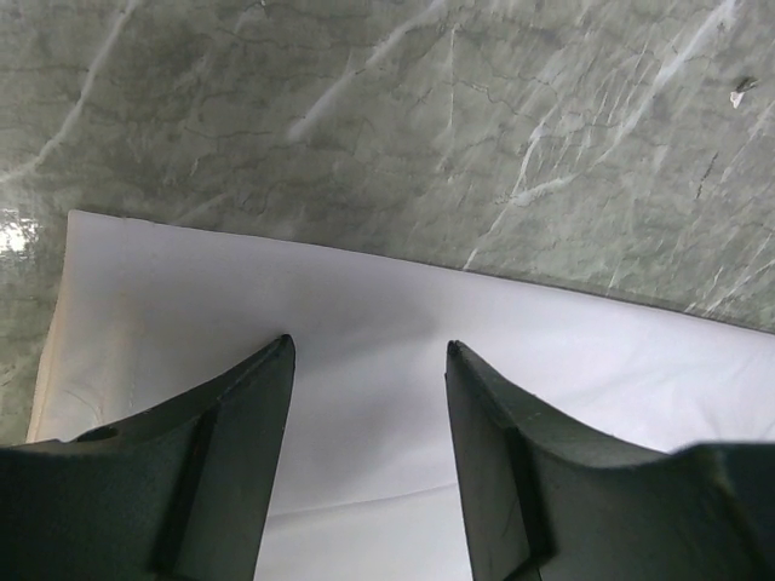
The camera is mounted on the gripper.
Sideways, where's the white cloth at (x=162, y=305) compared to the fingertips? Roughly 5.5cm to the left for the white cloth at (x=162, y=305).
